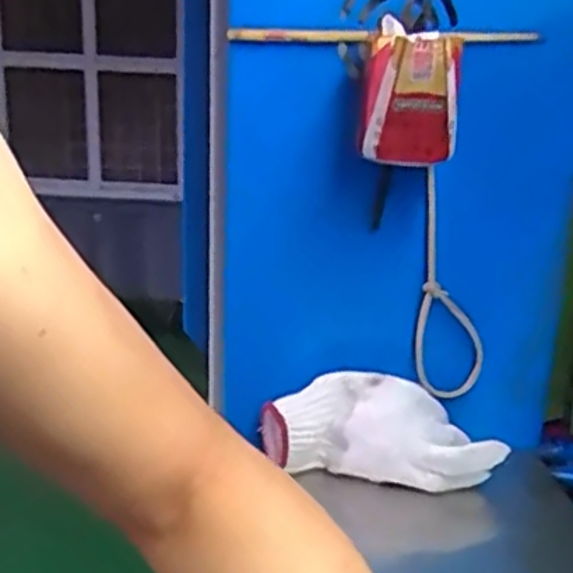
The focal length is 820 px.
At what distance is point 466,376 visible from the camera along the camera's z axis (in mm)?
684

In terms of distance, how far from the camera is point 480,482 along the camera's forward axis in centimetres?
64.0

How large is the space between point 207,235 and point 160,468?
40.4cm

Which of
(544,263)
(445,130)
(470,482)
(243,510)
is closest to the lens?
(243,510)

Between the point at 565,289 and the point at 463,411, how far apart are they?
0.14 meters

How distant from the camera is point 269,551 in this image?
0.33 m

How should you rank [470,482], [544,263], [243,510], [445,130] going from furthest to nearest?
[544,263], [470,482], [445,130], [243,510]

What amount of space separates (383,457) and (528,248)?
8.99 inches

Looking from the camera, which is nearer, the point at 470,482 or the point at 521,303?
the point at 470,482

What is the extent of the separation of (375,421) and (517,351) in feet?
0.55

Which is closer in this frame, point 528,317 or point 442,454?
point 442,454

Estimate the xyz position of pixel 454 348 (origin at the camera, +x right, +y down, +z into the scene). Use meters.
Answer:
(0.141, 0.052, 0.676)

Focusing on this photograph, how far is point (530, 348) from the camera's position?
0.71m

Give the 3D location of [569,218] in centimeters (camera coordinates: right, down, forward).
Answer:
(23.8, -5.7, 68.1)

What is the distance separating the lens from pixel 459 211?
728 millimetres

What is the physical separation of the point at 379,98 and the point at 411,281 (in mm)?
161

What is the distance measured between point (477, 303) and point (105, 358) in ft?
1.59

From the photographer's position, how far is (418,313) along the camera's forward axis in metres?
0.67

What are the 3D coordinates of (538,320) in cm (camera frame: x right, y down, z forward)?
(22.2, 3.0, 71.1)

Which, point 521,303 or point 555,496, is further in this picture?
point 521,303

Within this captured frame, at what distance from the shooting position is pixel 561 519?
617 millimetres

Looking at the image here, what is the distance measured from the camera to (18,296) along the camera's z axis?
265 millimetres

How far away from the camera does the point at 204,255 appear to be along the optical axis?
0.73m
